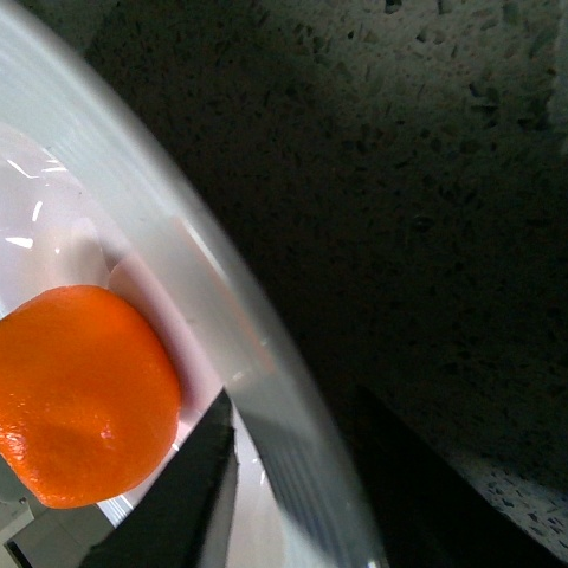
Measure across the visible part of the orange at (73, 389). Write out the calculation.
Real size ≈ 6.5 cm
Edge pixels: (17, 308), (138, 483)
Apparent size = √((138 - 17)² + (483 - 308)²) = 213 px
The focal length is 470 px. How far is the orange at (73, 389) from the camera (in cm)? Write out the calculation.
Distance from the camera = focal length · real size / apparent size = 470 · 6.5 / 213 = 14.3 cm
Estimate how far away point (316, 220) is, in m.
0.097
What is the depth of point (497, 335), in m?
0.081
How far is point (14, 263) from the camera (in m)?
0.181
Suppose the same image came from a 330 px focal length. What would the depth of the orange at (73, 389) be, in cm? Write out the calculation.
Distance from the camera = focal length · real size / apparent size = 330 · 6.5 / 213 = 10.1 cm
